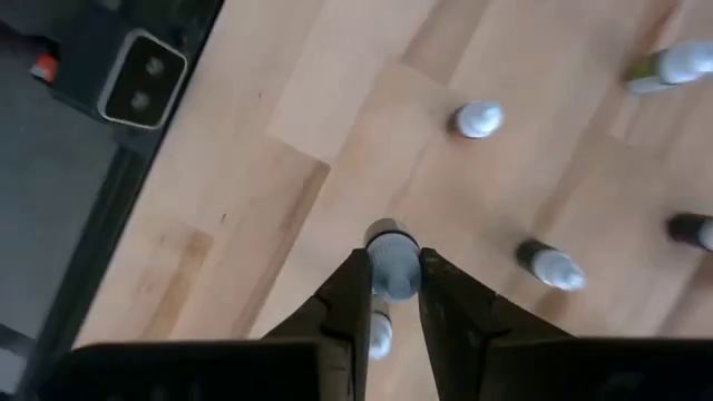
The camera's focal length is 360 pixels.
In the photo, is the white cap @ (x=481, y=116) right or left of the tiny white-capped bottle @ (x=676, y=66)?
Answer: left
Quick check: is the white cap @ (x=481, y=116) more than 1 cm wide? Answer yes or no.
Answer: yes
